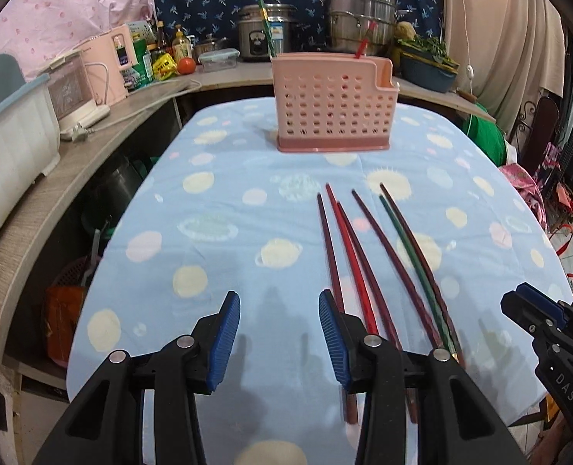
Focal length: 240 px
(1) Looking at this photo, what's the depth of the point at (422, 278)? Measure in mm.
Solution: roughly 200 millimeters
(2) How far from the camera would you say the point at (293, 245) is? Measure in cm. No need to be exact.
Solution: roughly 23 centimeters
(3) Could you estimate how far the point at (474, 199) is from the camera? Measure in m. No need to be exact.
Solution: roughly 0.27 meters
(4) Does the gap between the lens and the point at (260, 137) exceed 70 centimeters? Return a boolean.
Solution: false
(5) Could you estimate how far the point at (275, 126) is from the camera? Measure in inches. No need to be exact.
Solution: roughly 16 inches
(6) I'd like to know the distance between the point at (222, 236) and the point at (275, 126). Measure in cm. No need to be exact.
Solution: roughly 27 centimeters
